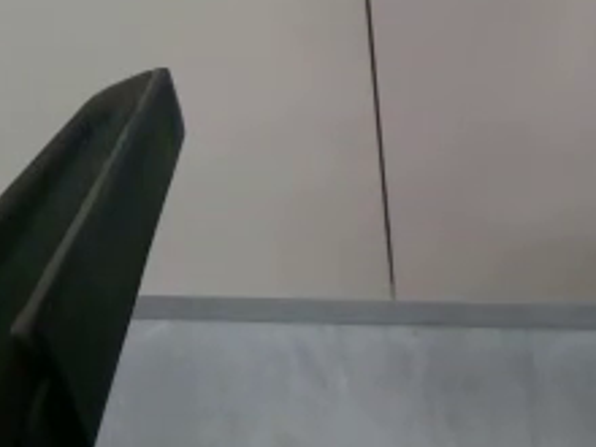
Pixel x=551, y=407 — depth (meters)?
0.754
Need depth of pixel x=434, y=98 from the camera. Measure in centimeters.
56.6
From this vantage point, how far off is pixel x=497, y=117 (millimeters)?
571
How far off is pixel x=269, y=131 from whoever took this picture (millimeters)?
605
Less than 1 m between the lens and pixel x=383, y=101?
Yes
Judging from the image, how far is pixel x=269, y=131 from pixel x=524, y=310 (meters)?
0.320
